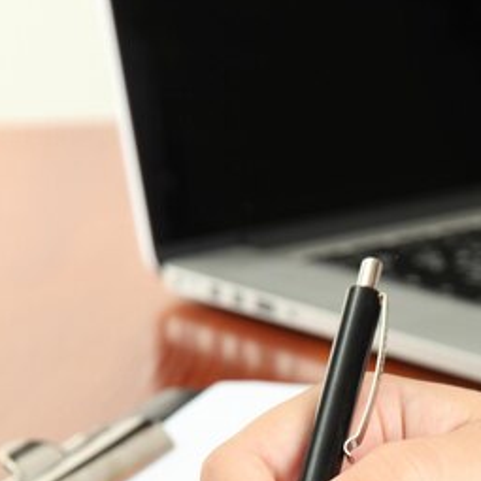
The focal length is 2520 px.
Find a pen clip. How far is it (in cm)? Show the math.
Pixel: (374, 381)
Edge pixels: (351, 461), (383, 291)
Apparent span = sqrt((383 - 351)^2 + (461 - 291)^2) = 173 px
Physical span: about 4.3 cm
Depth = focal length * physical span / apparent span = 2520 * 4.3 / 173 = 62.6 cm
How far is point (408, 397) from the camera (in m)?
0.649
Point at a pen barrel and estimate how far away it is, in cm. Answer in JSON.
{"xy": [340, 389], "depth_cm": 62.1}
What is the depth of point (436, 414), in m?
0.650
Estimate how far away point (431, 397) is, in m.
0.650
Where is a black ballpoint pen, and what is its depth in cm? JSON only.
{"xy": [312, 478], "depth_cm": 60.9}
